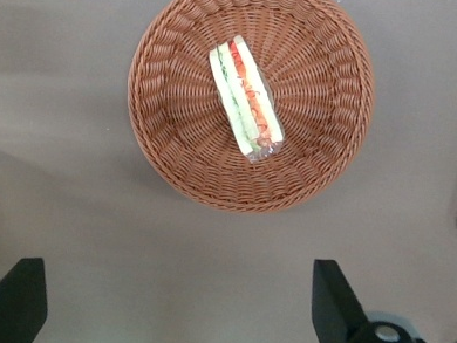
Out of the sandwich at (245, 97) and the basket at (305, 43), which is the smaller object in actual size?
The sandwich.
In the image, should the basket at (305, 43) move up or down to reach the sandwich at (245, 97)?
Down.
